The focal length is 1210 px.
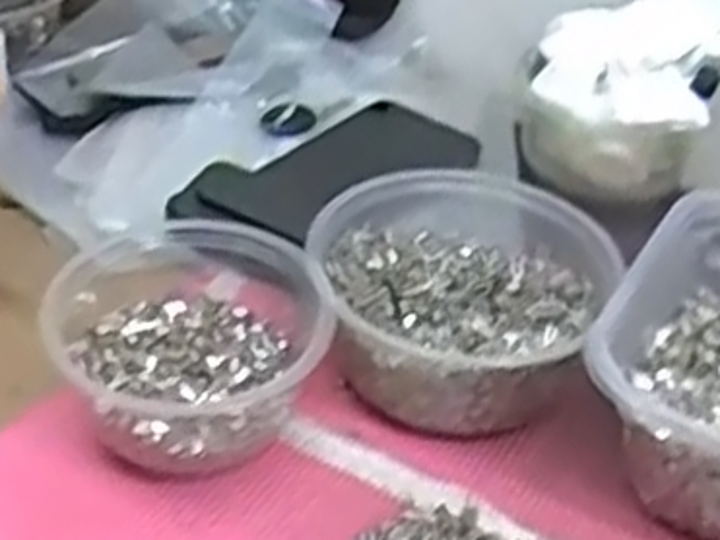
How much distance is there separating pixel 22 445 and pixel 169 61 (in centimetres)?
29.0

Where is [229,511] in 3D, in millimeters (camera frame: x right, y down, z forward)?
(-52, 97, 486)

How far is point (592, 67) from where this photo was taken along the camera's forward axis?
0.67m

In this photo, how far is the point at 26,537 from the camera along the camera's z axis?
464 millimetres

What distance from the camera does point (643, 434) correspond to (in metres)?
0.48

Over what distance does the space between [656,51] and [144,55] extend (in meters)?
0.29

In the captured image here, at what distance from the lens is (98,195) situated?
0.65m

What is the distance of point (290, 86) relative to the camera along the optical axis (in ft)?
2.46

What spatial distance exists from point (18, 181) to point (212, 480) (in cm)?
24.9

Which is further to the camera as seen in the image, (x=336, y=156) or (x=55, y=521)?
(x=336, y=156)

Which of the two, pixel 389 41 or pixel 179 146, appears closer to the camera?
pixel 179 146

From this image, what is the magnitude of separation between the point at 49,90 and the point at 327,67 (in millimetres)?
170

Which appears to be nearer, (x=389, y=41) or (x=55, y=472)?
(x=55, y=472)

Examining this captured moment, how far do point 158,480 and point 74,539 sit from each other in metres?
0.04

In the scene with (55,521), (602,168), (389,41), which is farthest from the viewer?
(389,41)

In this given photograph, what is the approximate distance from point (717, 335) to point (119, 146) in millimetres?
342

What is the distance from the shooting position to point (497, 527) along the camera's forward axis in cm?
48.3

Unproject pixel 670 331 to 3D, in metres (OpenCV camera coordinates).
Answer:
(0.137, 0.027, 0.532)

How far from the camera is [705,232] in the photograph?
55.1cm

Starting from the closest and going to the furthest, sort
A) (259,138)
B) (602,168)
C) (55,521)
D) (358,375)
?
(55,521) → (358,375) → (602,168) → (259,138)

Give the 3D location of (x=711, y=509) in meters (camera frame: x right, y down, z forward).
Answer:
(0.136, 0.093, 0.467)

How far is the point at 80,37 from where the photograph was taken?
2.450 feet

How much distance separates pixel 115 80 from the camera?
69.8cm
